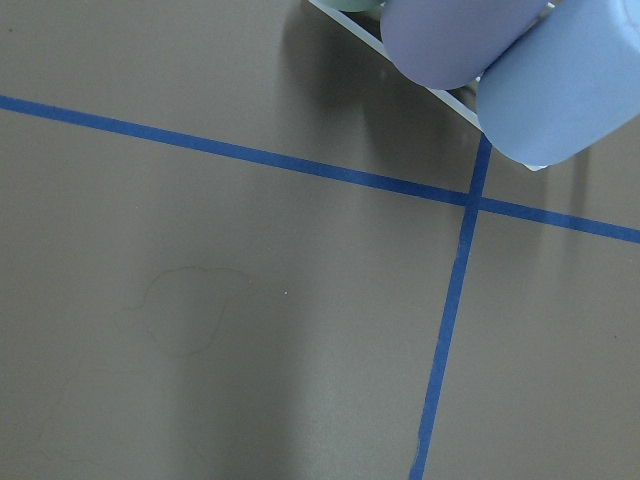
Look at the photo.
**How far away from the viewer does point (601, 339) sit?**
Around 34.7cm

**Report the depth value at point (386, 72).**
Around 35.0cm

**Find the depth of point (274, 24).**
Around 35.0cm

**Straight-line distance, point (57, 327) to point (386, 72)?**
Around 31.5cm

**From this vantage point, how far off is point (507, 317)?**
Around 34.8cm

